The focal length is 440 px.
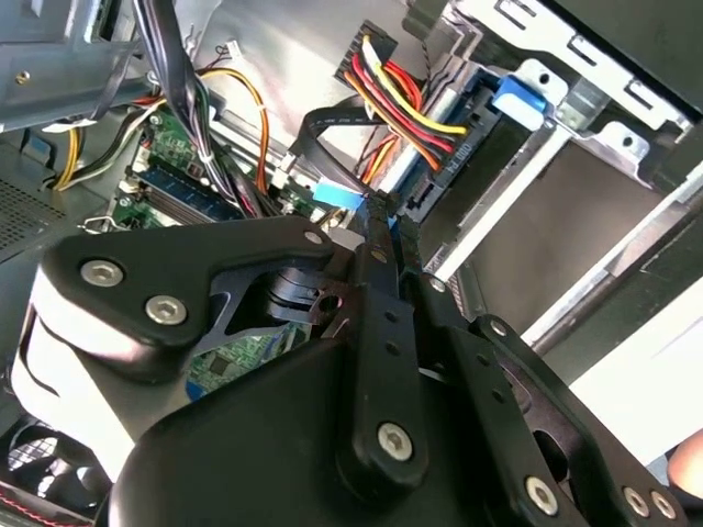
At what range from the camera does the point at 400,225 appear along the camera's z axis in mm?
151

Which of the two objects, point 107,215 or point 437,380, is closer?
point 437,380

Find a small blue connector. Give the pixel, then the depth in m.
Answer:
(337, 195), 0.165 m

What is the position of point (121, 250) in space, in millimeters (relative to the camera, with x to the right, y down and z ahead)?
(-41, -2, 77)

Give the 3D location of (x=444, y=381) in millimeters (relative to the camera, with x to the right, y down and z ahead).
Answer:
(20, 25, 91)

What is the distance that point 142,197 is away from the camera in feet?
1.03

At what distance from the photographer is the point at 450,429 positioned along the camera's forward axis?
79 millimetres

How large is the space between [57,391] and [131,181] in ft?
0.88

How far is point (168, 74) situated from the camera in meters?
0.19

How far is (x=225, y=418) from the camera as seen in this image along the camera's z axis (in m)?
0.06

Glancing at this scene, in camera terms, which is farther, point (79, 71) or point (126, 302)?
point (79, 71)

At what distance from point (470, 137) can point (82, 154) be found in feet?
0.98

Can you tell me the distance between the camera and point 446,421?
0.266 ft

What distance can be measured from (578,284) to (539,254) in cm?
8.0

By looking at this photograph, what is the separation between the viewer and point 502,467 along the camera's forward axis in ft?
0.22

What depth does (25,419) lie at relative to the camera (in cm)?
31.1

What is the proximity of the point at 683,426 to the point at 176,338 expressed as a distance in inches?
18.48
